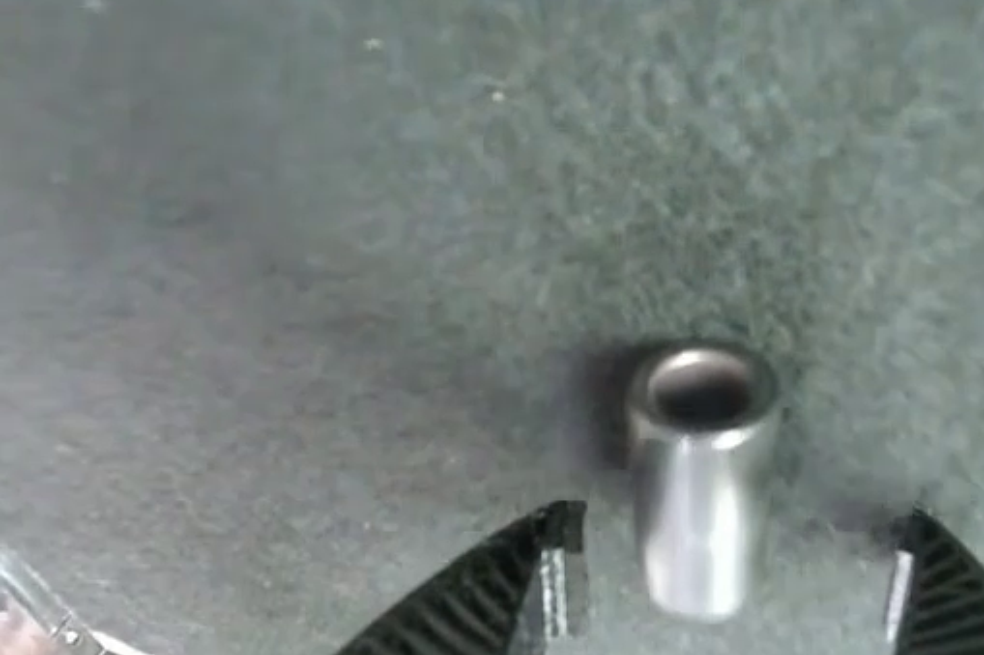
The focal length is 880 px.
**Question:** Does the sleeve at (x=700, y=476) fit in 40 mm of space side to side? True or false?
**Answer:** True

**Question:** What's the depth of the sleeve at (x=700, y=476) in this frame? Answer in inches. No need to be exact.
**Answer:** Approx. 4 in

